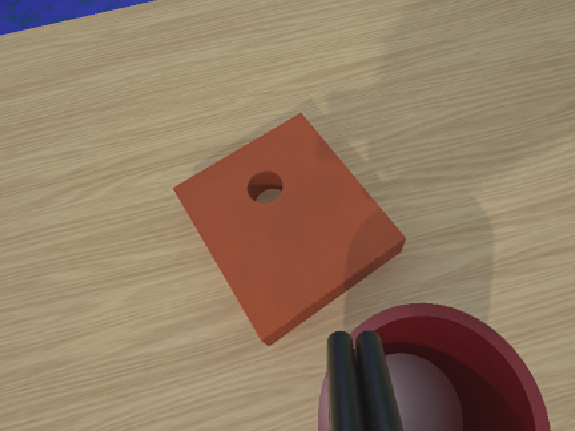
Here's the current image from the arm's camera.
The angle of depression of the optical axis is 66°.
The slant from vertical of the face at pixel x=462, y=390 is 8°.
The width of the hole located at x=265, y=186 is 1.9cm.
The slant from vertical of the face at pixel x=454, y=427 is 89°.
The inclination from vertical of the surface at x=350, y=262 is 90°.
